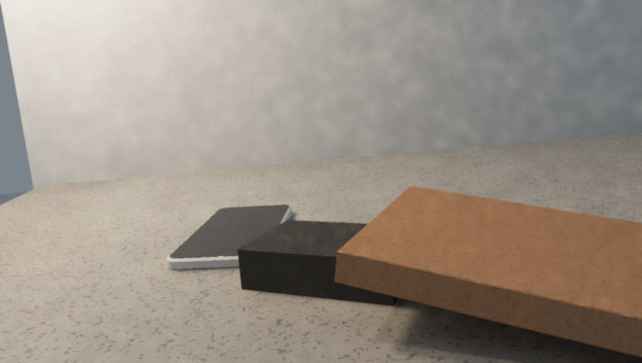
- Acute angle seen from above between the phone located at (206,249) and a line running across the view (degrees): 86
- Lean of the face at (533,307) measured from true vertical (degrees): 0
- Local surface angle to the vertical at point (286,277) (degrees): 0
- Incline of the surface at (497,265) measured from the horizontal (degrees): 9
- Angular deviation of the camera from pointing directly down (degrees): 79
